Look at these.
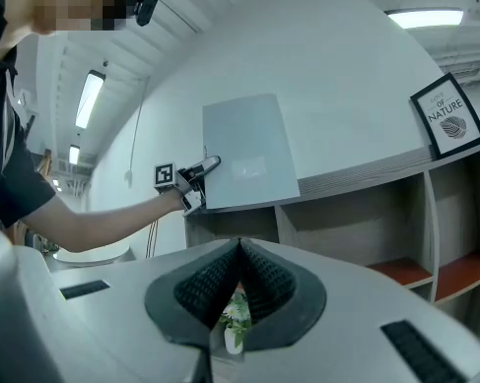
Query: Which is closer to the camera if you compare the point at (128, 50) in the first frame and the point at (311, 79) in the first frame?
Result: the point at (311, 79) in the first frame
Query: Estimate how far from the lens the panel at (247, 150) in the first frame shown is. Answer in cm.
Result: 38.1 cm
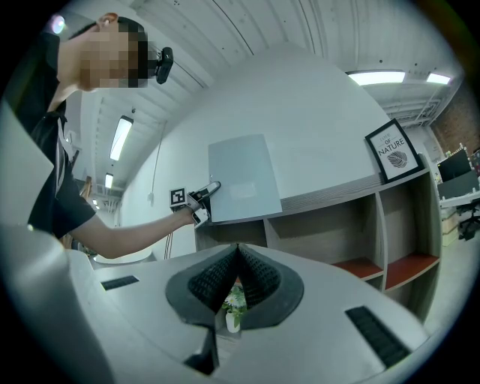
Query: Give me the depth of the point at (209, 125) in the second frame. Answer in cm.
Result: 78.8 cm
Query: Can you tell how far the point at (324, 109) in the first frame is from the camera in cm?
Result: 38.0 cm
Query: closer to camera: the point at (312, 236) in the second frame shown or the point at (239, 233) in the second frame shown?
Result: the point at (312, 236) in the second frame shown
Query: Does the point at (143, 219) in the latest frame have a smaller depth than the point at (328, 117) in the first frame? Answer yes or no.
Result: no
